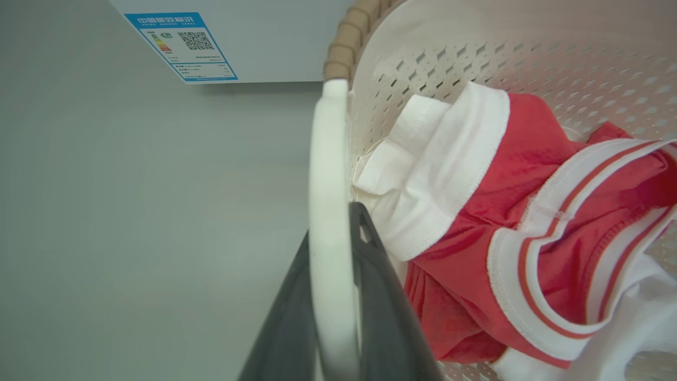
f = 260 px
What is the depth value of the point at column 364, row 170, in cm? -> The camera is separated from the point at column 364, row 170 by 18.6cm.
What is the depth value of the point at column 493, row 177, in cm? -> The camera is separated from the point at column 493, row 177 by 15.8cm.
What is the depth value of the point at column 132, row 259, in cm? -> The camera is separated from the point at column 132, row 259 by 32.4cm.
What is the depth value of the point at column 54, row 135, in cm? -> The camera is separated from the point at column 54, row 135 by 33.7cm.
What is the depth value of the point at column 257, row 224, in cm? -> The camera is separated from the point at column 257, row 224 by 34.4cm.
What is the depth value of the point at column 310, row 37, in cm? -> The camera is separated from the point at column 310, row 37 by 25.5cm.
